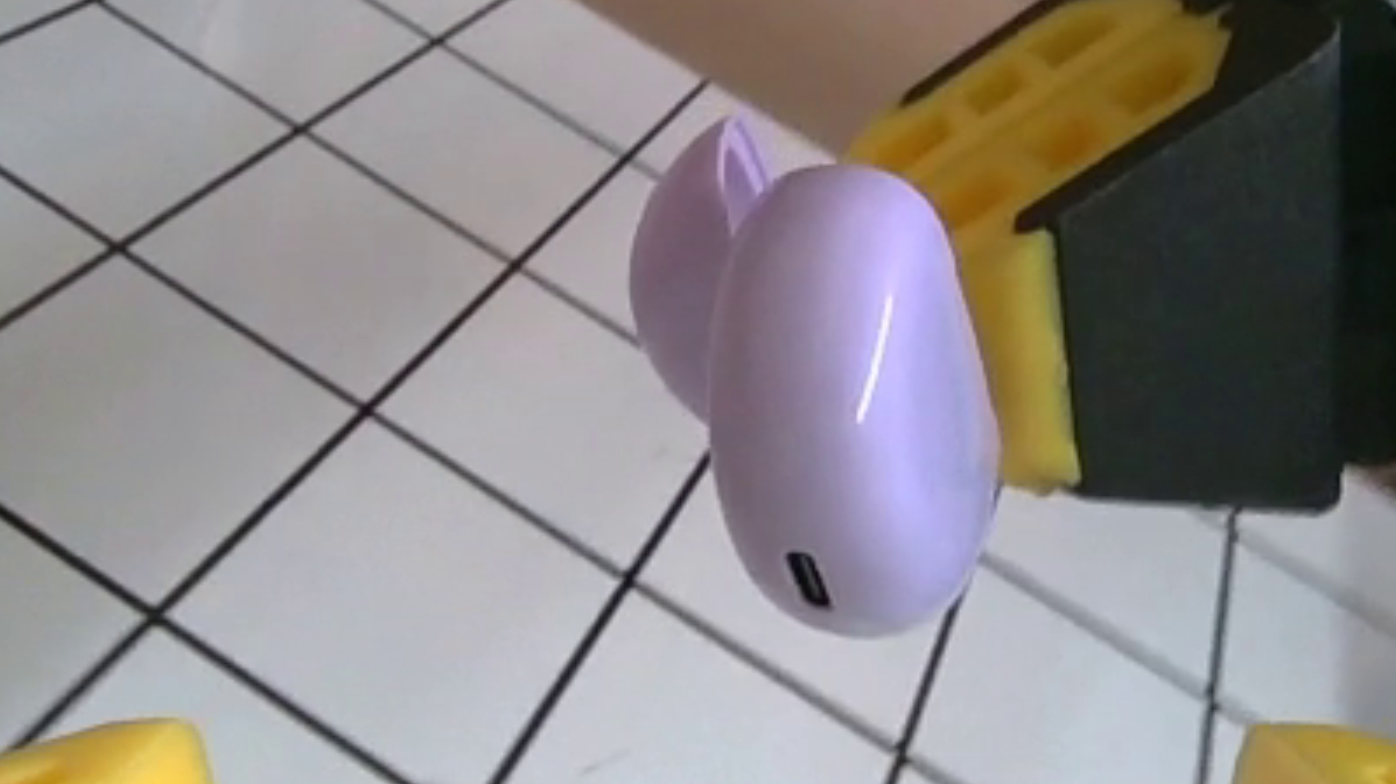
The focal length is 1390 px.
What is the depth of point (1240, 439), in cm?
16.0
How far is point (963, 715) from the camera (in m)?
0.449
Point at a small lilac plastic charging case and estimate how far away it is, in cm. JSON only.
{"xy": [799, 309], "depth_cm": 12.5}
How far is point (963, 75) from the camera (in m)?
0.183
